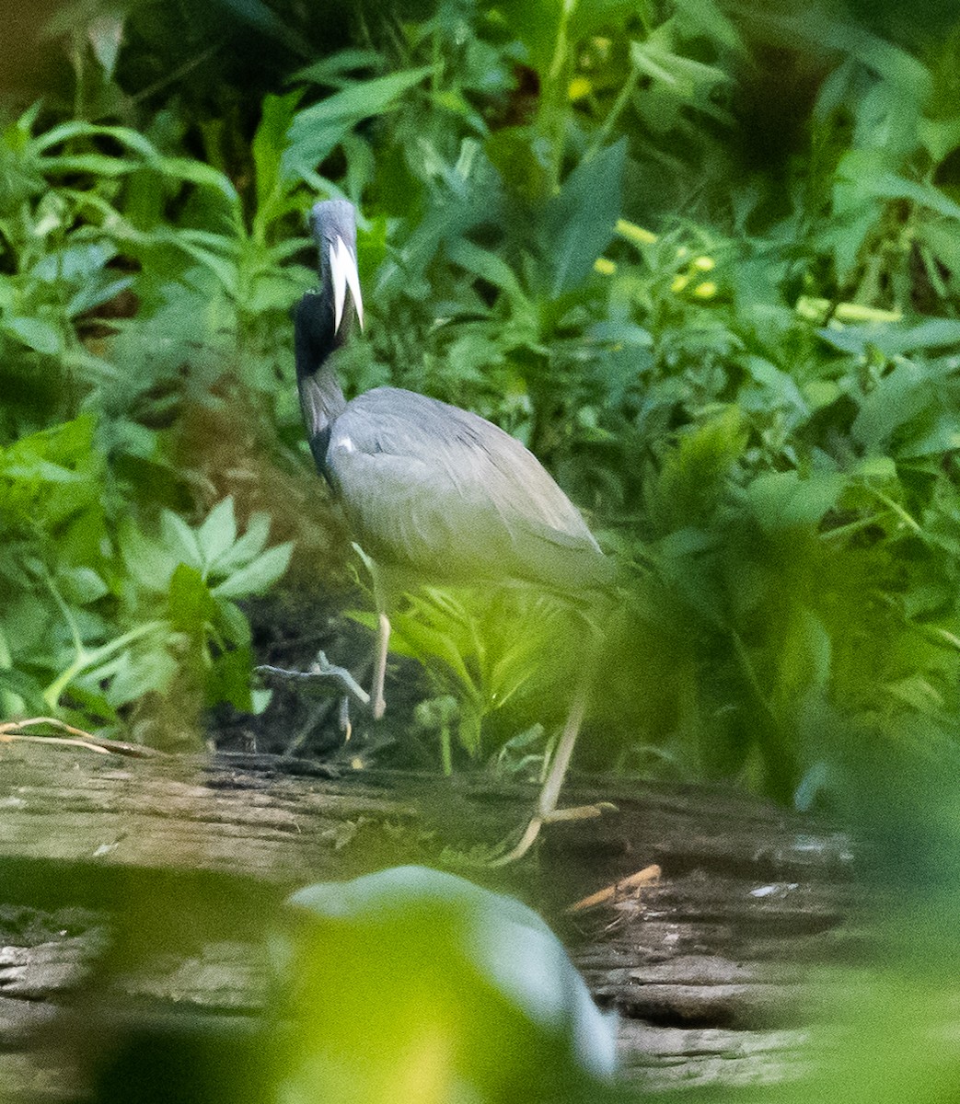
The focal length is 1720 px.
### Roughly how long would you say the green leaf at [583, 219] is?
11.6 cm

### how far between the green leaf at [583, 219] and the tricolored heron at [431, 478]
19.9 cm

